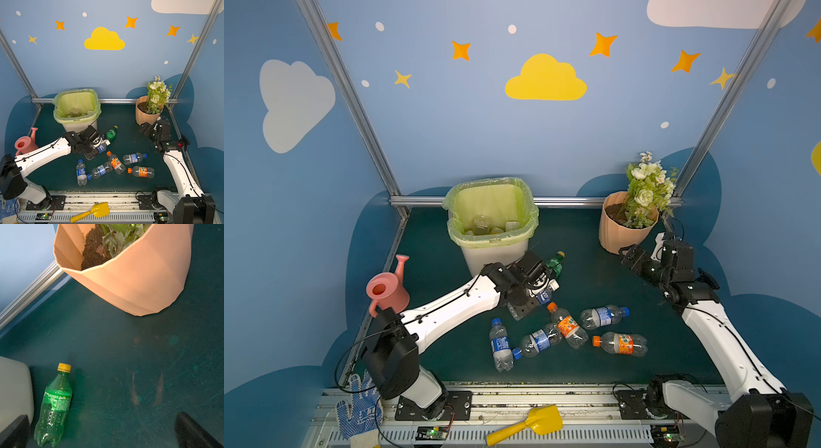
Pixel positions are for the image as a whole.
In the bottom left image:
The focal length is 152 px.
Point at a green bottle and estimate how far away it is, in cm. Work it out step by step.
Position in the image: (54, 407)
Edge pixels: (42, 402), (68, 409)
Apparent size = √((68 − 42)² + (409 − 402)²) = 27 px
Physical size ≈ 5.9 cm
Distance = focal length × physical size ÷ apparent size = 152 × 5.9 ÷ 27 = 33.2 cm
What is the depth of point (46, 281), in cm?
43.8
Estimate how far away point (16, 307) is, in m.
0.492
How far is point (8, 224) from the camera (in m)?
0.354
